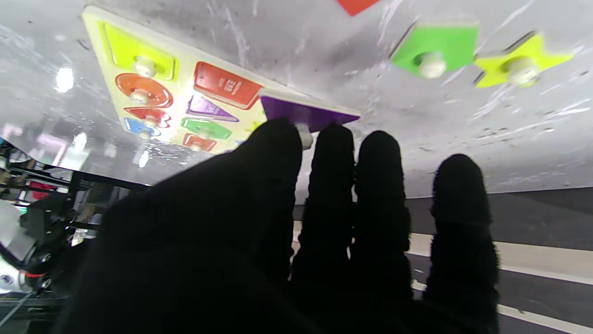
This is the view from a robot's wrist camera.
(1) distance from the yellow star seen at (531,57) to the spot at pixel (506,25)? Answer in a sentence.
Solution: The segment joining the yellow star seen at (531,57) and the spot at pixel (506,25) has a length of 3.1 cm.
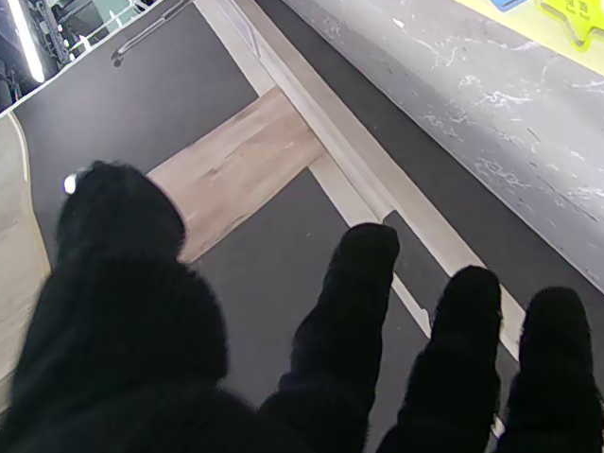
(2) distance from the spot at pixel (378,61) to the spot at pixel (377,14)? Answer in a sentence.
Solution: The segment joining the spot at pixel (378,61) and the spot at pixel (377,14) has a length of 11.8 cm.
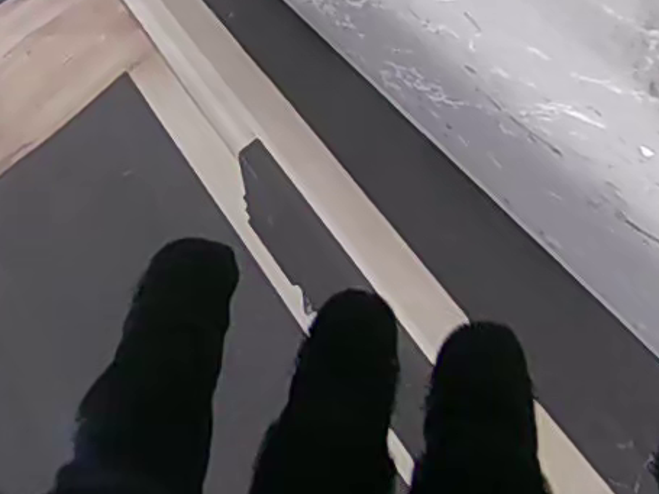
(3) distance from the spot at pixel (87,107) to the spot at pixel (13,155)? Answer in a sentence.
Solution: The segment joining the spot at pixel (87,107) and the spot at pixel (13,155) has a length of 8.4 cm.
